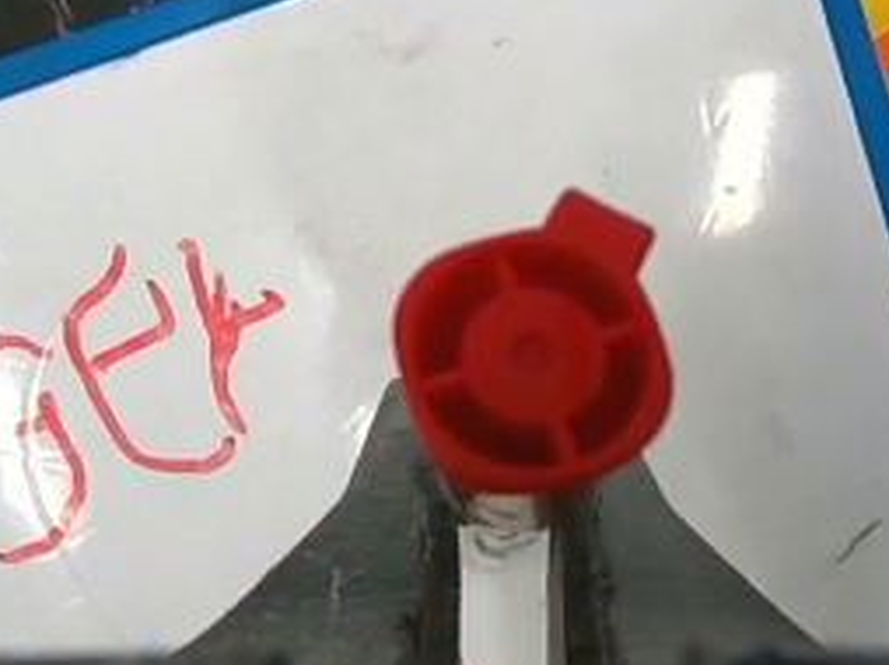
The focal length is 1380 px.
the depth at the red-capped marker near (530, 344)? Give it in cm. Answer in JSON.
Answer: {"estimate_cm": 8.4}
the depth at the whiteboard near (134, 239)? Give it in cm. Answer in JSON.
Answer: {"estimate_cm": 21.6}
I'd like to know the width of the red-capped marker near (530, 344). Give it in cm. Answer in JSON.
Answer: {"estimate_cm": 1.6}
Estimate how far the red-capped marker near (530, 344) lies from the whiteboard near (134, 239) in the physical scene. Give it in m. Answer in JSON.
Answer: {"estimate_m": 0.146}
